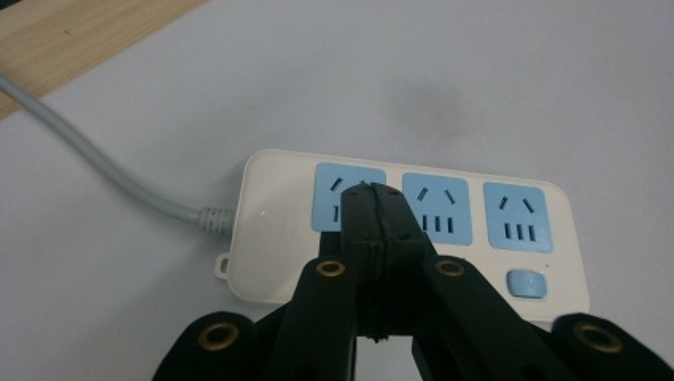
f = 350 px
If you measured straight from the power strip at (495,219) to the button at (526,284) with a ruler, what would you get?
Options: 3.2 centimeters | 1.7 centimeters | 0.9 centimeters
3.2 centimeters

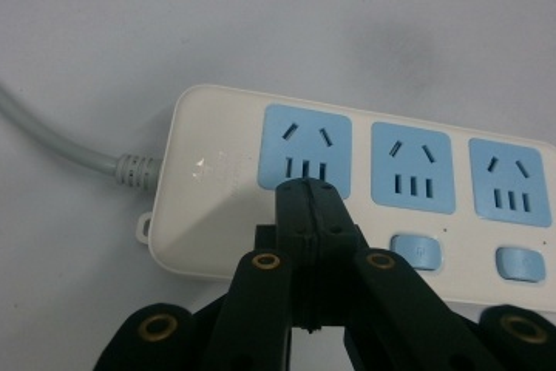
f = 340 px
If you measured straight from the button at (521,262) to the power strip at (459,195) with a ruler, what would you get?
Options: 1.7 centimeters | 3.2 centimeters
3.2 centimeters

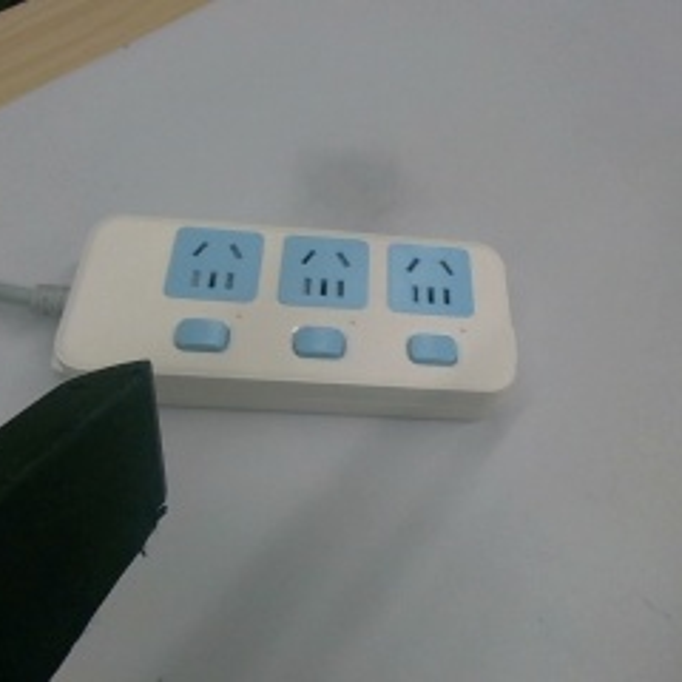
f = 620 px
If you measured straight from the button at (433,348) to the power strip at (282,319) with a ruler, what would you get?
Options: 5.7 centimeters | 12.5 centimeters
5.7 centimeters

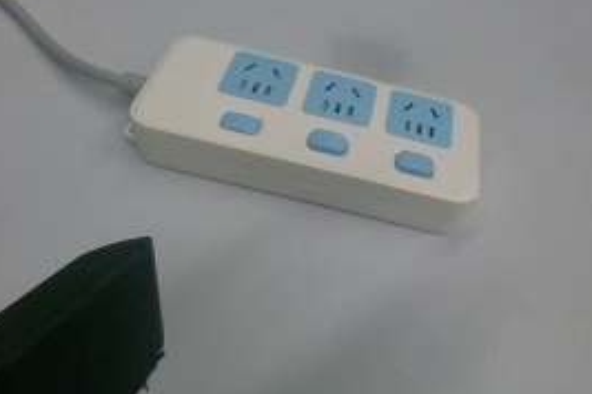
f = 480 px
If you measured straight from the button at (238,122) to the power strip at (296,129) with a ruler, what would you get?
2.7 centimeters

